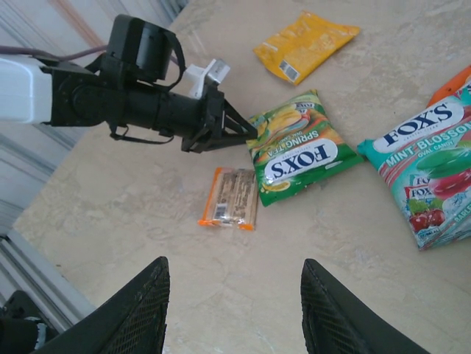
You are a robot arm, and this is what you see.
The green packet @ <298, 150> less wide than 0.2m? Yes
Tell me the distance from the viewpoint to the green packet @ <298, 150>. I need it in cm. 38.9
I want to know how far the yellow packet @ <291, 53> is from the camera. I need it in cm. 50.4
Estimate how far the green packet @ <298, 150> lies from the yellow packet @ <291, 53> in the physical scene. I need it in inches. 8.4
